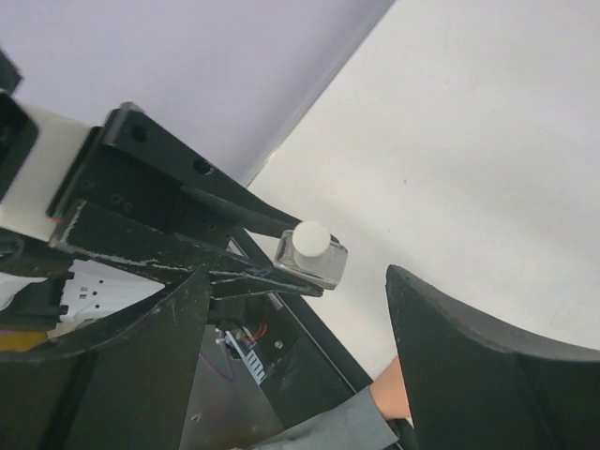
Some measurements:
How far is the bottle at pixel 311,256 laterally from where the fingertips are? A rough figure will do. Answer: right 6 mm
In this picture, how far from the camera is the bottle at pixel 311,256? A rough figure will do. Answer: 168 mm
